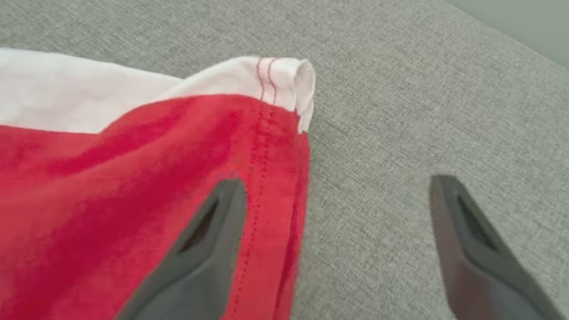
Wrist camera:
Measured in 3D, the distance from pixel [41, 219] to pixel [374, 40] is 17 cm.
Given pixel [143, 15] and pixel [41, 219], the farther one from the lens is pixel [143, 15].
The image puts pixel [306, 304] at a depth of 16 cm.
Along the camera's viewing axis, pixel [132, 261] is 16 cm out.
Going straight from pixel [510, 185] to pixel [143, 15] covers 19 cm.
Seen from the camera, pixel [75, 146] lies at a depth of 18 cm.
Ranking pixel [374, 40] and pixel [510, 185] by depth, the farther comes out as pixel [374, 40].
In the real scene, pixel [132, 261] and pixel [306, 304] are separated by 6 cm, point to point.
